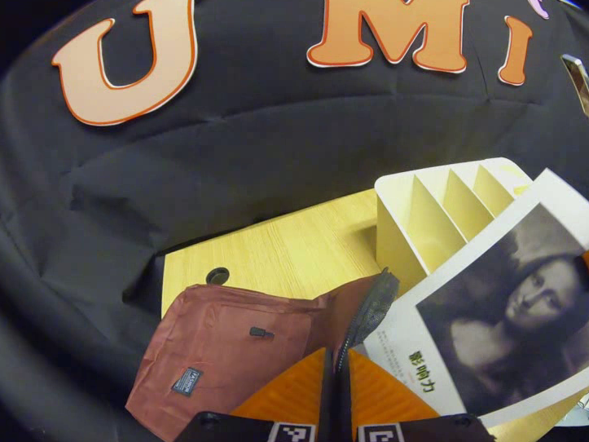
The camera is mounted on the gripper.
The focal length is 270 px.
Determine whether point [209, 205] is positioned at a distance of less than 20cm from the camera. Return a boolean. false
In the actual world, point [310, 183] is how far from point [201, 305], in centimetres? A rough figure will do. Roughly 38cm.
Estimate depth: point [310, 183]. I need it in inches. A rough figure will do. I'd say 24in.
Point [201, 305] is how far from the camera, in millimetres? It's about 361mm away.
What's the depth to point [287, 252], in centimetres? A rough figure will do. About 57cm from the camera.
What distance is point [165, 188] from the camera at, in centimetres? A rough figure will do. I'd say 49cm.
